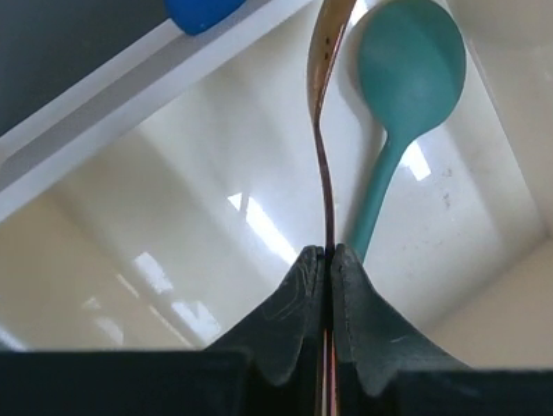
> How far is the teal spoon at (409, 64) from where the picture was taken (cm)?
17 cm
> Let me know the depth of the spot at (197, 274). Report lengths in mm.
194 mm
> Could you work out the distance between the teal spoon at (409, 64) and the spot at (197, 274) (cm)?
10 cm
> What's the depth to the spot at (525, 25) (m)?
0.15 m
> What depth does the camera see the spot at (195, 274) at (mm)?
194 mm
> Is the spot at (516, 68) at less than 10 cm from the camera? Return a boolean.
false
